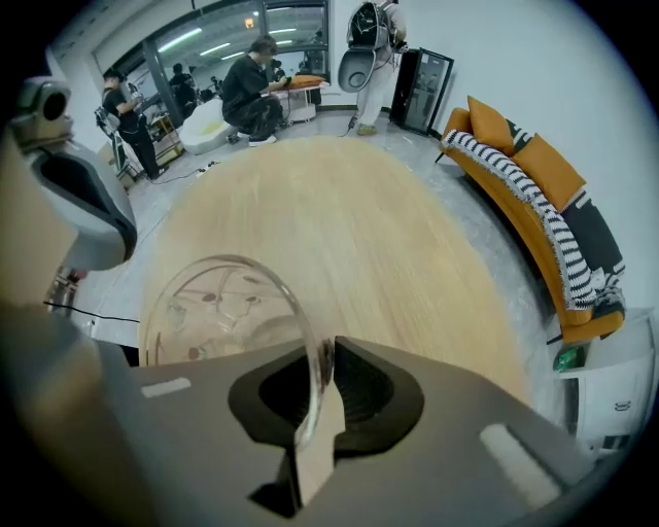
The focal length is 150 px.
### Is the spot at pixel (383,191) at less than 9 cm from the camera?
nope

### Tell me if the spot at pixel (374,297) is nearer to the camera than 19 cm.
yep

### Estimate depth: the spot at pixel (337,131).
about 141.6 cm

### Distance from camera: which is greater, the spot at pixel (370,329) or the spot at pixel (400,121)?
the spot at pixel (400,121)

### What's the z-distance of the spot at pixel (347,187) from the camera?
about 22.2 cm

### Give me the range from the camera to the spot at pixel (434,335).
about 12.8 cm

